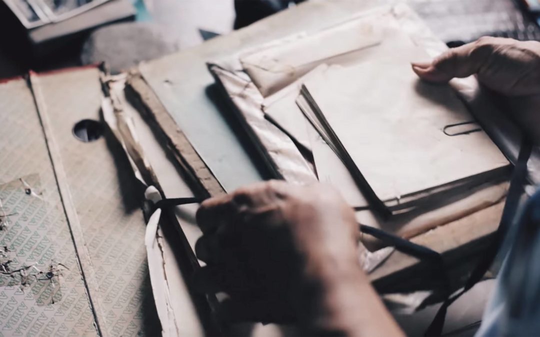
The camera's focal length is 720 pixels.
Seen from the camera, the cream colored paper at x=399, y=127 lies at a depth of 455 millimeters.
